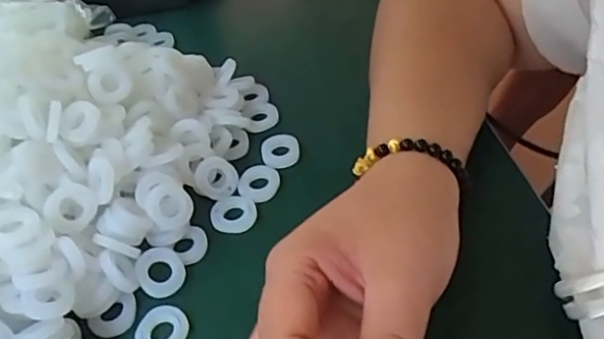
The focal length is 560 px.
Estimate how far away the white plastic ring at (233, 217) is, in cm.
33.6
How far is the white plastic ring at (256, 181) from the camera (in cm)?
35.1
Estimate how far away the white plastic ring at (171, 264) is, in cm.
30.6
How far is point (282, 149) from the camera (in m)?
0.368
